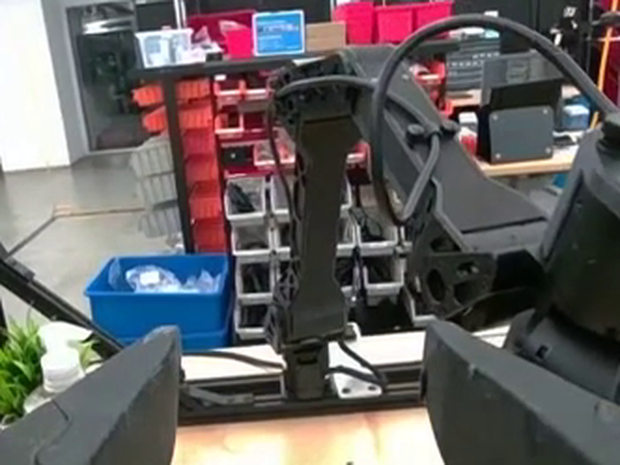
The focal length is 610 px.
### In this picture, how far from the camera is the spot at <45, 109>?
5.26 m

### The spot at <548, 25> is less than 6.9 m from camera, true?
Yes

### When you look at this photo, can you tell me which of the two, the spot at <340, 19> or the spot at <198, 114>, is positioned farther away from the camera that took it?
The spot at <198, 114>

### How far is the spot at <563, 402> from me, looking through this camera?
0.08 m

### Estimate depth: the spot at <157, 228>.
2.87 m

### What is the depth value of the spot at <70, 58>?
5.24 m

